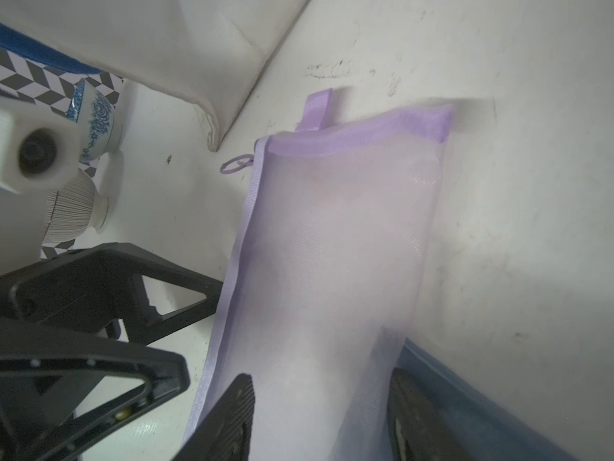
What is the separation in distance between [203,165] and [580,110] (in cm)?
23.5

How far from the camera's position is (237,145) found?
0.203 m

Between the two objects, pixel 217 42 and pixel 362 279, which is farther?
pixel 217 42

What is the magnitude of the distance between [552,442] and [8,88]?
2.314ft

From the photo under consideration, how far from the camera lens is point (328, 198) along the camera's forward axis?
0.438ft

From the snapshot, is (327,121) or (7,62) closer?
(327,121)

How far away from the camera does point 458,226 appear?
96mm

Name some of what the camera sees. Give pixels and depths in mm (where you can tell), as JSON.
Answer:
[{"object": "ribbed grey bowl", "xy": [71, 215], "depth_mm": 336}, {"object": "mesh", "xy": [335, 259]}]

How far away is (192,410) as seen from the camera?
80mm

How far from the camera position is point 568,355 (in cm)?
7.2

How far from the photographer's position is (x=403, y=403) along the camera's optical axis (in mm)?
75

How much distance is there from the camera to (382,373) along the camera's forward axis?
10.1 centimetres

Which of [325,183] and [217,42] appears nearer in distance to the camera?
[325,183]

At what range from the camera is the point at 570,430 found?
0.069 m

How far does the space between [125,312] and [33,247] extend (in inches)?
2.32

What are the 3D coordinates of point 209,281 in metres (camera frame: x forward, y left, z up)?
(0.165, 0.063, -0.031)

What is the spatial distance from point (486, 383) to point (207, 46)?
0.216m

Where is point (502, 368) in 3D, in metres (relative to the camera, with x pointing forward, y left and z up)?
(0.080, -0.061, -0.040)
